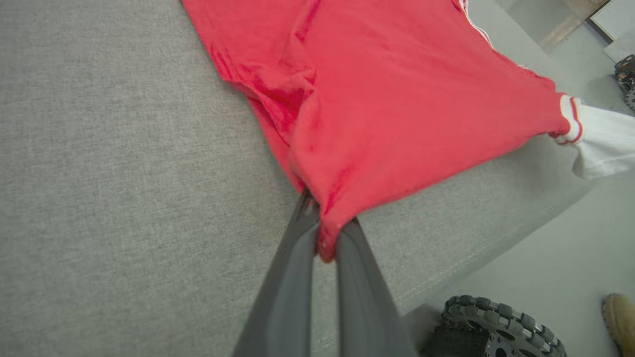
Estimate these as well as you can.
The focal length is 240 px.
How far is the black roller-studded wheel seen at (496, 327) located from the spot at pixel (66, 147)?
[a] 371 millimeters [b] 906 millimeters [c] 579 millimeters
c
Say the depth of the spot at pixel (66, 147).
[a] 132 millimeters [b] 260 millimeters
a
Estimate, in the real 3D scene, the distance from the spot at pixel (238, 293) to the spot at pixel (232, 120).
[a] 54 millimeters [b] 113 millimeters
b
Which is the closer of the two, the black roller-studded wheel seen at (496, 327) or the spot at pixel (238, 293)?
[a] the spot at pixel (238, 293) [b] the black roller-studded wheel seen at (496, 327)
a
How far off is the spot at pixel (582, 35) from whoever took this picture?
[a] 2364 millimeters [b] 4556 millimeters
a
Can you tell how far the spot at pixel (326, 338) is from the camera?
[a] 94 millimeters [b] 37 millimeters [c] 59 millimeters [d] 149 millimeters
d
What's the camera's distance to the spot at pixel (306, 46)?
[a] 220 millimeters [b] 123 millimeters [c] 69 millimeters [d] 39 millimeters
a
Where along the depth axis is the spot at pixel (232, 120), counting from the camera?
[a] 89 millimeters [b] 47 millimeters [c] 170 millimeters
c
